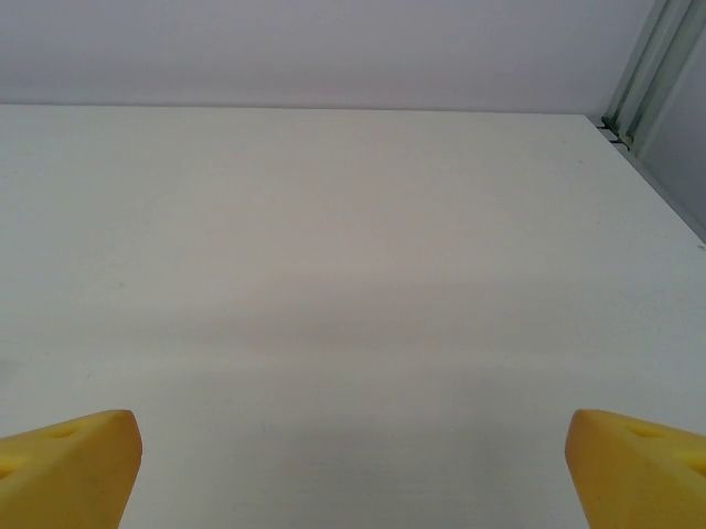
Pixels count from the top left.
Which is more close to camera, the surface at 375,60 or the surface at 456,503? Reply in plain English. In the comparison between the surface at 375,60 and the surface at 456,503, the closer to the camera is the surface at 456,503.
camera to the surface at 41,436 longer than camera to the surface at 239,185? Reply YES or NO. NO
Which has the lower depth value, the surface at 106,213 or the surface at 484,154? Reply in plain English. Checking the surface at 106,213 against the surface at 484,154, the one with less depth is the surface at 106,213.
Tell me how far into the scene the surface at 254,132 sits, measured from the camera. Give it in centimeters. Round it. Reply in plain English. The surface at 254,132 sits 37 centimeters from the camera.
